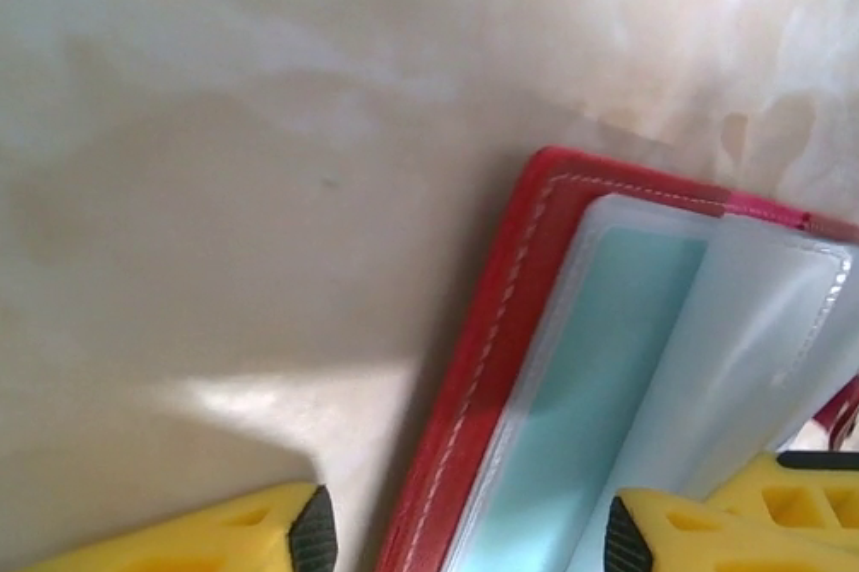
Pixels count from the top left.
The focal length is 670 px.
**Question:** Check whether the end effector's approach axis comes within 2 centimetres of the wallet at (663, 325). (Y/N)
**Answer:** N

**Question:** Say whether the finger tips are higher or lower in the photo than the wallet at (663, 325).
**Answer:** lower

